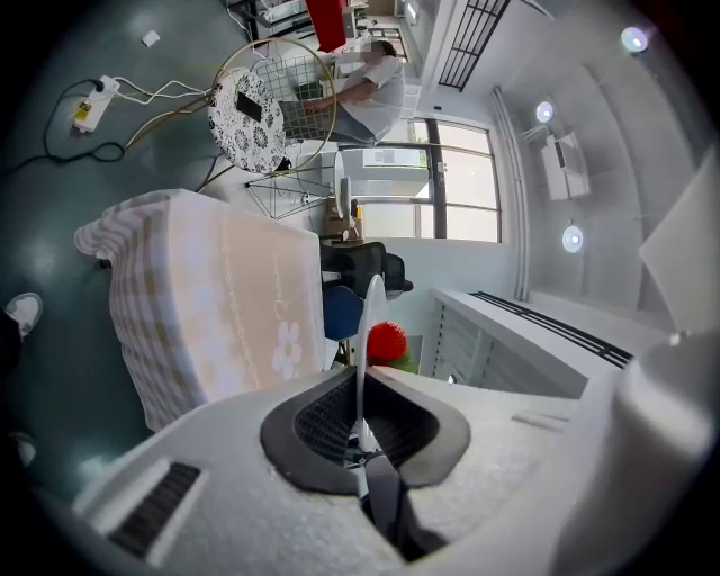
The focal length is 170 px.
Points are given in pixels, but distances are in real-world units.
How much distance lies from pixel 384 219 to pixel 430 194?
4.531ft

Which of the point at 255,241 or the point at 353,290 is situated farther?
the point at 353,290

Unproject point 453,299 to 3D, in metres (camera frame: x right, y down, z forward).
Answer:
(1.680, 0.289, 2.804)

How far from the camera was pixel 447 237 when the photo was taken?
13.025 feet

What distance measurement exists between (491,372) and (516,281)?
9.977ft

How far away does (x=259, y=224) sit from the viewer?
32.1 centimetres

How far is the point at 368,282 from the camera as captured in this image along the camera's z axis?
1382 millimetres

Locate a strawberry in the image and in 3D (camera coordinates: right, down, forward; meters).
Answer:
(386, 341), at (0.019, 0.042, 0.119)

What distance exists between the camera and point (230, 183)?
835 millimetres

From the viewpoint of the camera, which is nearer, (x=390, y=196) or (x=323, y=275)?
(x=323, y=275)

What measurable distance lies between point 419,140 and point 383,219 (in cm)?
244.0

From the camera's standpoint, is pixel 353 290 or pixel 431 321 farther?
pixel 431 321

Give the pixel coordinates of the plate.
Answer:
(367,322)

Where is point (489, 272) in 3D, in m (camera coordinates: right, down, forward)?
(3.293, -0.278, 3.687)

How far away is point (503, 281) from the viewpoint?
368.7cm

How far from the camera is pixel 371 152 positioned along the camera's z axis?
366.3cm

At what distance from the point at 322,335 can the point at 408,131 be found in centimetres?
527.5

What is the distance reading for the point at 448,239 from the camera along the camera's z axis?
11.998 feet

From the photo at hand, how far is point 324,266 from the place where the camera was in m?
1.381
